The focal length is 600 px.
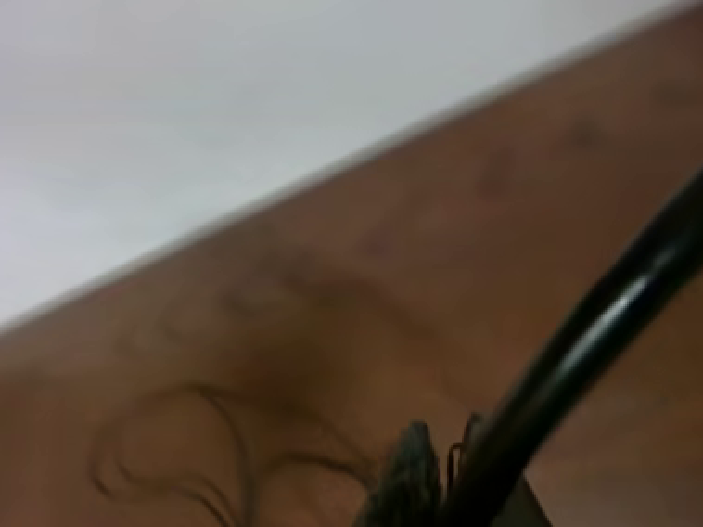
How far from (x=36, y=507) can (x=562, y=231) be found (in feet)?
2.442

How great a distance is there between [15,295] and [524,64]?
2.524 ft

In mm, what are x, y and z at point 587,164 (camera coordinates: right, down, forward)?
(199, -84, 485)

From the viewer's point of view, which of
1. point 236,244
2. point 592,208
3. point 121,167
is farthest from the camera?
point 236,244

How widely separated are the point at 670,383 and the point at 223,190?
1.647 feet

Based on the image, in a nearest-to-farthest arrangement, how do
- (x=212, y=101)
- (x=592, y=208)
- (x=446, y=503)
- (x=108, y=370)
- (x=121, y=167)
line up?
(x=446, y=503)
(x=592, y=208)
(x=212, y=101)
(x=121, y=167)
(x=108, y=370)

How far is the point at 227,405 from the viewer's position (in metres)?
0.666

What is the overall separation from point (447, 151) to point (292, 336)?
0.807 ft

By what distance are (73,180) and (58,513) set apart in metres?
0.420

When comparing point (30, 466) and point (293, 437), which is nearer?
point (293, 437)

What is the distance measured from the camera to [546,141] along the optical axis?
51.2 cm

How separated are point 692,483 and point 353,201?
40.0 centimetres

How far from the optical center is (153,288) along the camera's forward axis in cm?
79.5

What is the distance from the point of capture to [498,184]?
1.744 feet

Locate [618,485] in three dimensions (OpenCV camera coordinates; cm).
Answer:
(19.1, 15.9, 41.1)

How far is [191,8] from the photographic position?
45.9cm

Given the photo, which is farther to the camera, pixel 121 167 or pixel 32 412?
pixel 32 412

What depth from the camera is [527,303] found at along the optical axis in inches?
19.15

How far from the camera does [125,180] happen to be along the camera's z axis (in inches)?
26.31

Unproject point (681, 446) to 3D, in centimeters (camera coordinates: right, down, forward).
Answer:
(22.9, 12.7, 39.1)

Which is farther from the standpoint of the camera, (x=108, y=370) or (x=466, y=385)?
(x=108, y=370)

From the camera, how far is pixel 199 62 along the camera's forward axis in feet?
1.675

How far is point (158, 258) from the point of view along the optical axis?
0.806 m
